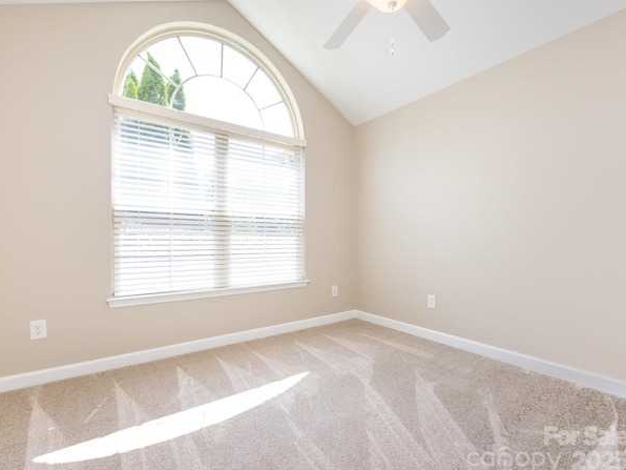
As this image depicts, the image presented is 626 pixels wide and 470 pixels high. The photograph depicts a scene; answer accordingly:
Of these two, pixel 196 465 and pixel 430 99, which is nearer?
pixel 196 465

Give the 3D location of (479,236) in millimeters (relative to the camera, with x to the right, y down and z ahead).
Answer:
(1347, 8, 2485)

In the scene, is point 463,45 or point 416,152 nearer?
point 463,45

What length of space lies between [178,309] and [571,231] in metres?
2.89

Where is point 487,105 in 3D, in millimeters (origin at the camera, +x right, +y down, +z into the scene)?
(1382, -1019, 2428)

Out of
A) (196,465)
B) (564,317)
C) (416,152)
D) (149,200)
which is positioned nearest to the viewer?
(196,465)

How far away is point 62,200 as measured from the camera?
2082 millimetres

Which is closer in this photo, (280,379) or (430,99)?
(280,379)

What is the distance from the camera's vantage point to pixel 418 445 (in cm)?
138

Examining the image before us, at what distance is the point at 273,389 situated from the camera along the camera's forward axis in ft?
6.32

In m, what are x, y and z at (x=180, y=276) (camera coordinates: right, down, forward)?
(-1.08, 0.33, 2.53)

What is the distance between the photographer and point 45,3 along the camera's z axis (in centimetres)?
204

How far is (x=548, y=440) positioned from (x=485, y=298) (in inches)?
46.0

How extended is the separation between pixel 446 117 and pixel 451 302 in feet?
5.30

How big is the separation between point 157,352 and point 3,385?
0.84m

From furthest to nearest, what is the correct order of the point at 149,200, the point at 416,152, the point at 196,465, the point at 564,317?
the point at 416,152
the point at 149,200
the point at 564,317
the point at 196,465

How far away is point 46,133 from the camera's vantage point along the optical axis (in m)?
2.04

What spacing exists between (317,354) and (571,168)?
2215 mm

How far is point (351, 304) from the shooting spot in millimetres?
3615

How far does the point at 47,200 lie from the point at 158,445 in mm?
1689

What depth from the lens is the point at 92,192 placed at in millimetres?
2178

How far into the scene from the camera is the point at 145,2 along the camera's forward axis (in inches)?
94.0

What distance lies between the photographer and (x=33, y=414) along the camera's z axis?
1664 mm
